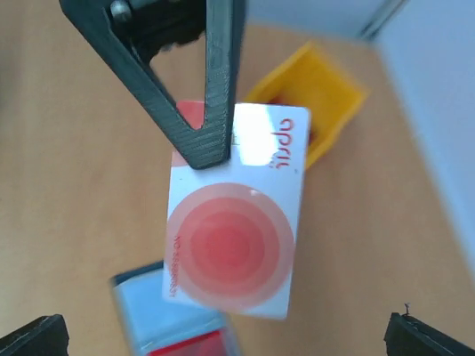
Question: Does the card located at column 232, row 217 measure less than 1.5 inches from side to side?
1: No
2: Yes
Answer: 1

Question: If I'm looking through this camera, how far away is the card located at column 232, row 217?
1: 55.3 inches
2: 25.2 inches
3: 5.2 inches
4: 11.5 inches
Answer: 3

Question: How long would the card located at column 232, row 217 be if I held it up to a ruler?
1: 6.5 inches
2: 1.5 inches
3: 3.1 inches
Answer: 3

